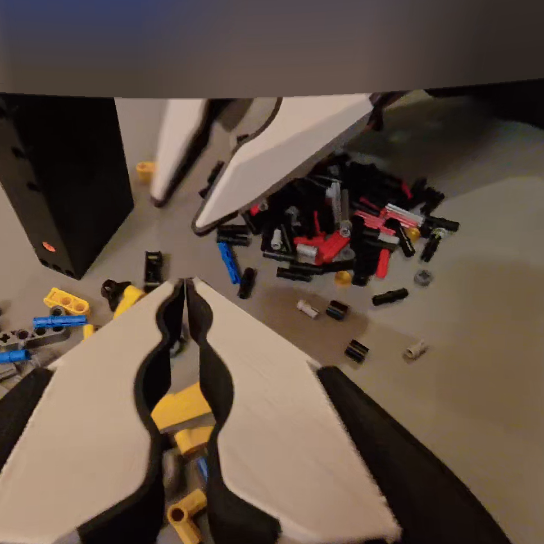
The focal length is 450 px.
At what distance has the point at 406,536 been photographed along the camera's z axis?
0.07m

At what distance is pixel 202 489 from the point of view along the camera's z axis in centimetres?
16.5

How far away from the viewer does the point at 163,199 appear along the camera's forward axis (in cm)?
15.7

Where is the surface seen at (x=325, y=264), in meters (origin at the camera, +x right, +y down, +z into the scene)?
(0.023, -0.003, 0.234)

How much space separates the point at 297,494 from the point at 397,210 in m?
0.21

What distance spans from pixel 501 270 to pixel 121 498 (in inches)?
9.11

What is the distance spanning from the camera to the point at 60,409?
7.6 cm

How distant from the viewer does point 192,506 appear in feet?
0.51

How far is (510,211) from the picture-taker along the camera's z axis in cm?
27.5

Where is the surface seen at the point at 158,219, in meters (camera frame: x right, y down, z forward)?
(-0.064, -0.029, 0.245)

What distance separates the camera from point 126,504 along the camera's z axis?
0.06 meters

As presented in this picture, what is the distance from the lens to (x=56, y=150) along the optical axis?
0.17m

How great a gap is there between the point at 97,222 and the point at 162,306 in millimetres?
120

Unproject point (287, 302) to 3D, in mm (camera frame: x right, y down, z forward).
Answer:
(5, 15, 223)

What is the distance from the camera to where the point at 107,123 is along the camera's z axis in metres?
0.20

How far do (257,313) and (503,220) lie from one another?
0.14m
